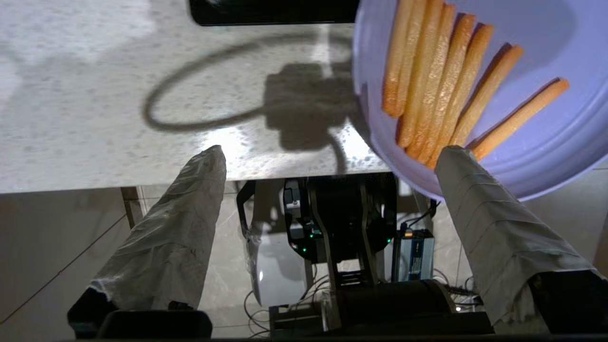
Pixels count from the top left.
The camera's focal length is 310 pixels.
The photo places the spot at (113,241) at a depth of 93.8cm.
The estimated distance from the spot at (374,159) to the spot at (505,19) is 11.9cm.
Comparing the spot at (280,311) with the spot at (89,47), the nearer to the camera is the spot at (89,47).
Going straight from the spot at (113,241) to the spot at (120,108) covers 89.8cm.
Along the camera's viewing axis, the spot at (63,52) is 19.1cm out.
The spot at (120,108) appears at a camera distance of 20.4cm.
